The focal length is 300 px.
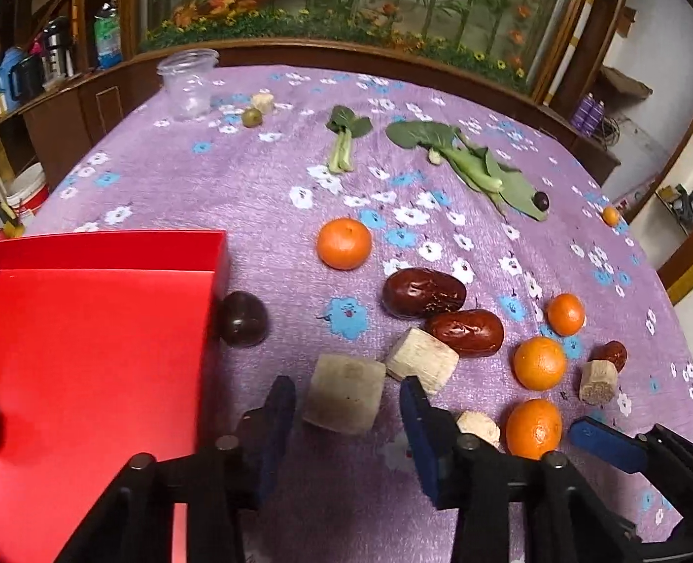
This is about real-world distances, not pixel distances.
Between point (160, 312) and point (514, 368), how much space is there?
0.705ft

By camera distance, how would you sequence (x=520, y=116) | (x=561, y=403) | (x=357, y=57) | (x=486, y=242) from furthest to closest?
1. (x=520, y=116)
2. (x=357, y=57)
3. (x=486, y=242)
4. (x=561, y=403)

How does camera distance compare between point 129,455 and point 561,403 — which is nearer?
point 129,455

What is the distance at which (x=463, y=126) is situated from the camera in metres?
0.422

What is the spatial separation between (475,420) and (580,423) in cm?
6.6

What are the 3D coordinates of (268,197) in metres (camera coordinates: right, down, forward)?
(-0.060, -0.065, 0.223)

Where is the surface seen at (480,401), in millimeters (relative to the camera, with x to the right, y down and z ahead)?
(77, 67, 152)

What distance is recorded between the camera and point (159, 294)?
0.504ft

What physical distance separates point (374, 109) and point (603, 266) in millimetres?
367

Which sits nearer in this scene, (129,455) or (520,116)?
(129,455)

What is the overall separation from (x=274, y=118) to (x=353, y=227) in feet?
0.753

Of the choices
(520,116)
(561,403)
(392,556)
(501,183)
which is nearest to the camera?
(392,556)

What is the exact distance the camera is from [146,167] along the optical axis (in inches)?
9.25

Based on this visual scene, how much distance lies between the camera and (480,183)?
0.930 feet

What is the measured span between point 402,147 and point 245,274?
0.236 metres

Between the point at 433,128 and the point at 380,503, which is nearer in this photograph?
the point at 380,503

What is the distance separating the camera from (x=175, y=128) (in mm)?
287

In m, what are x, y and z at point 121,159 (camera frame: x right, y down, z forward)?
(-0.239, -0.135, 0.238)

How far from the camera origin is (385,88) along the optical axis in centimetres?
45.0

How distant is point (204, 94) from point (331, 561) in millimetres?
446

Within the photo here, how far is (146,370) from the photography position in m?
0.127

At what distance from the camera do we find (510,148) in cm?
41.5

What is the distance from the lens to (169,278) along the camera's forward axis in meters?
0.161
